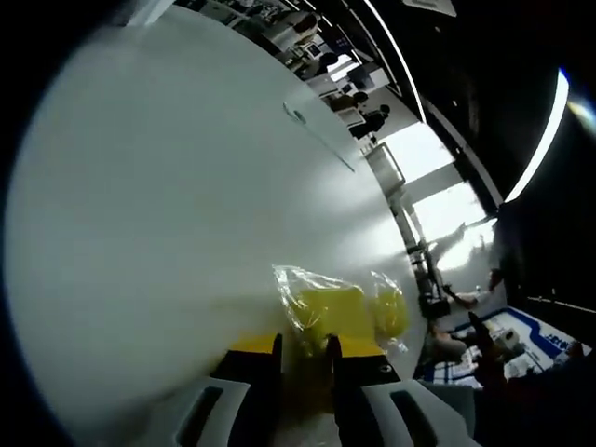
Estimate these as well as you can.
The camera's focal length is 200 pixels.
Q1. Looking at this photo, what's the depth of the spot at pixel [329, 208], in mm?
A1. 294mm.

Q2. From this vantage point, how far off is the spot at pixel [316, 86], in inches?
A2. 72.8in.

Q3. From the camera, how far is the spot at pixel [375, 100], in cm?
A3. 479.5cm.

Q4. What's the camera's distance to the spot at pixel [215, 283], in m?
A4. 0.109m.

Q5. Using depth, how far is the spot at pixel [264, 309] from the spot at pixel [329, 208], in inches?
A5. 7.9in.

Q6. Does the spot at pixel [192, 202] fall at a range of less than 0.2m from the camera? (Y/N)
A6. Y.

